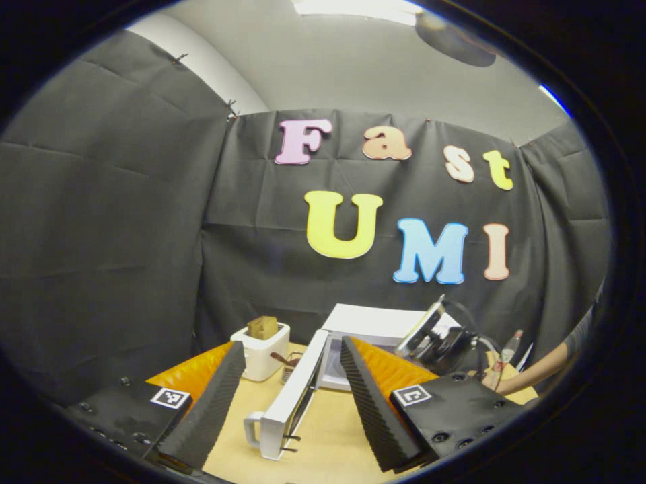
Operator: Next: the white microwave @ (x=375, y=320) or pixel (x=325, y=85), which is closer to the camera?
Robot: white microwave @ (x=375, y=320)
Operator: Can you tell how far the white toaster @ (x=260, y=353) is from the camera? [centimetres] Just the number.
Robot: 53.0
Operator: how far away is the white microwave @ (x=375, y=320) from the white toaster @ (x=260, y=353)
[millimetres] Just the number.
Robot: 359
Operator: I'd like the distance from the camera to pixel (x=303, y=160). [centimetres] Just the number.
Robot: 103.8
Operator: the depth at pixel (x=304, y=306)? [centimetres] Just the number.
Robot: 91.4
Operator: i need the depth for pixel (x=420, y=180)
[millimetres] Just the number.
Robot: 973
